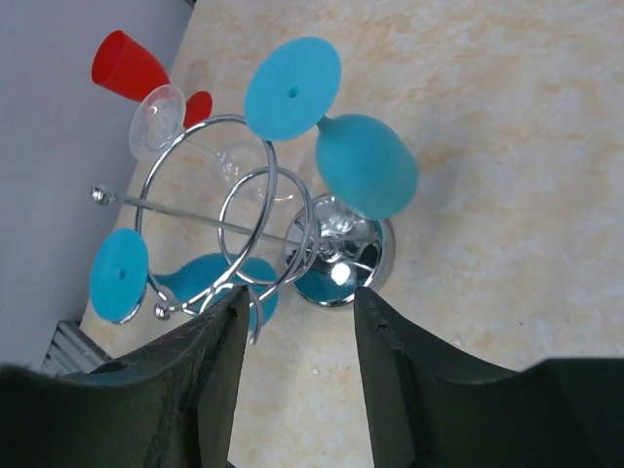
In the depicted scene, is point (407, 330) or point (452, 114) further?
point (452, 114)

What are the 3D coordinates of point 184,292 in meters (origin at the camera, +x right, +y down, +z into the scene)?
(-0.117, 0.051, 0.350)

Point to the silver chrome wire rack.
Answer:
(366,265)

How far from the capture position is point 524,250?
0.374m

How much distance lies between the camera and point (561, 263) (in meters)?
0.356

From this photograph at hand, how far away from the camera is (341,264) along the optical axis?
453 mm

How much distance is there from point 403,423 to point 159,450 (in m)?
0.046

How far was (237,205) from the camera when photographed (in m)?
0.583

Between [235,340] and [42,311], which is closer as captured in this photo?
[235,340]

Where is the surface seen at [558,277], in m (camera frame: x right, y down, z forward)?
(0.231, 0.038, 0.355)

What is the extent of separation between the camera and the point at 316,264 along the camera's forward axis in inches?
18.66

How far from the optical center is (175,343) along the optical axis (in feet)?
0.288

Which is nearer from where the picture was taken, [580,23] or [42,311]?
[580,23]

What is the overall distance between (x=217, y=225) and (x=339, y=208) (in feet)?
0.544

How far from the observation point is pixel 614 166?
348mm

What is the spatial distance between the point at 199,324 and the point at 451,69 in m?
0.454

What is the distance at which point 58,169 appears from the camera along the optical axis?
69.6 cm

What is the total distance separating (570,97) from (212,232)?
489 mm
